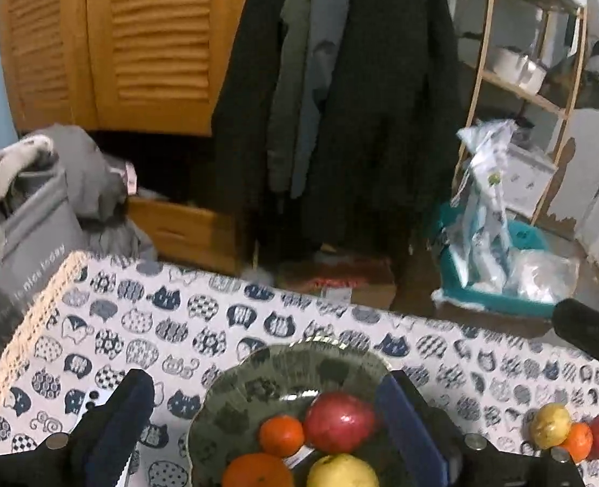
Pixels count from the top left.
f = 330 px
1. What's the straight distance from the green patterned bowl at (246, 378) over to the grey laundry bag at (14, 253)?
358 mm
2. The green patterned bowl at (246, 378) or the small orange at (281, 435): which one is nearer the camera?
The small orange
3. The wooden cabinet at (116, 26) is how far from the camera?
525 mm
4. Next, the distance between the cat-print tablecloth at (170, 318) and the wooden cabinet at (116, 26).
633 mm
